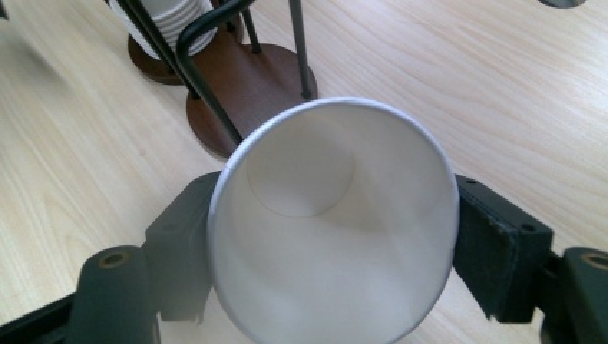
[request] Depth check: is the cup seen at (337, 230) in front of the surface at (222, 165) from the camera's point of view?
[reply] Yes
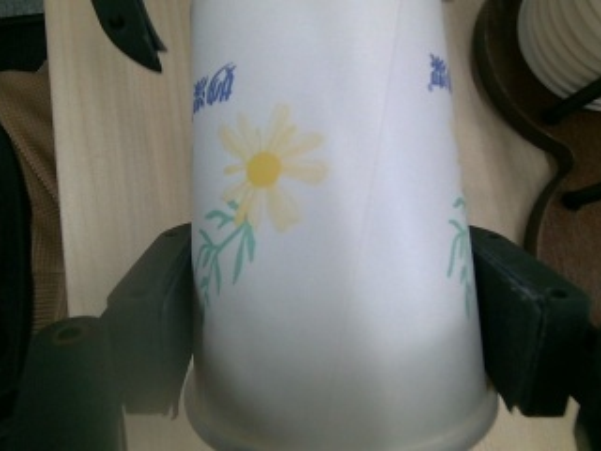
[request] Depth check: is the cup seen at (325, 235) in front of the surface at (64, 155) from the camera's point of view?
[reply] Yes
